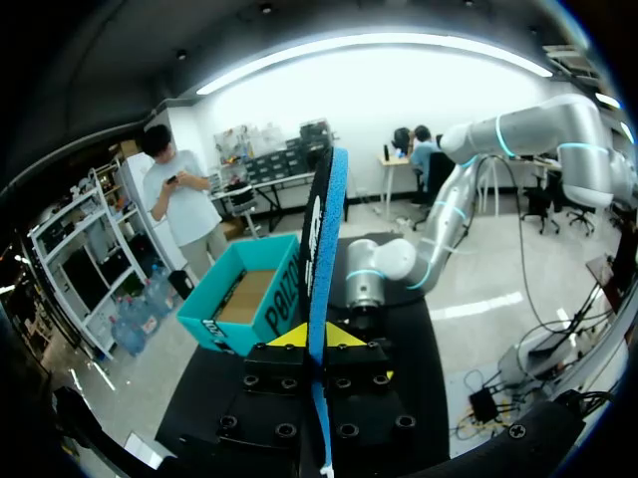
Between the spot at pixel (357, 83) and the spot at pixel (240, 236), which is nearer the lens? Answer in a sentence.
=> The spot at pixel (357, 83) is nearer.
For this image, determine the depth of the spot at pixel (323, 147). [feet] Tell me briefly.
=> Close to 8.1 feet.
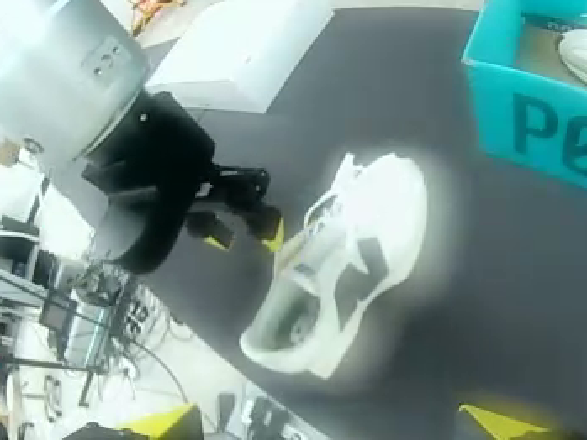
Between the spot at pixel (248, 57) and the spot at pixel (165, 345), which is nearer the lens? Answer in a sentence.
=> The spot at pixel (248, 57) is nearer.
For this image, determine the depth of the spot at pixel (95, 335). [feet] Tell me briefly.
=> Close to 5.9 feet.
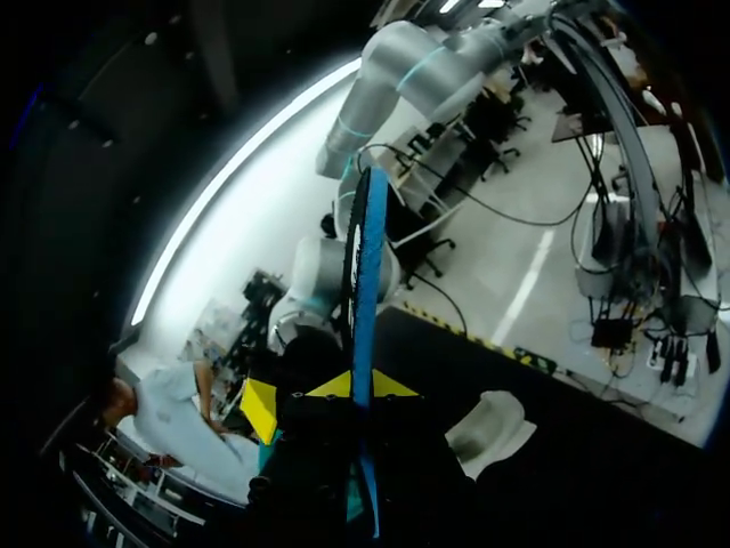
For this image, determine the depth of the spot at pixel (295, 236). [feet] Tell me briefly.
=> Close to 9.8 feet.
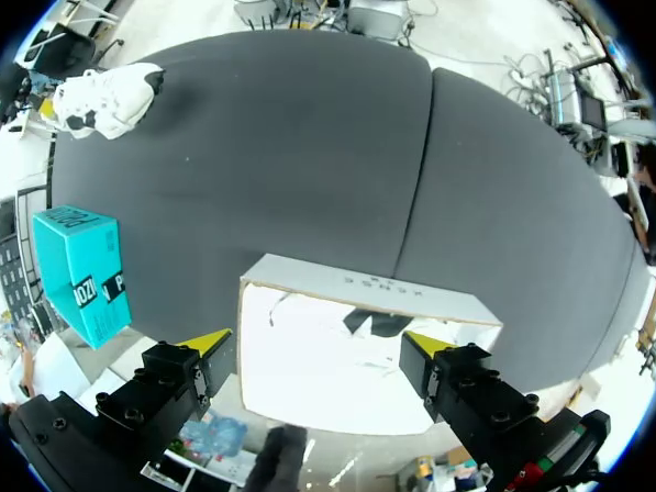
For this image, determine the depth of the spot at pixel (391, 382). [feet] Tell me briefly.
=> Close to 1.0 feet.
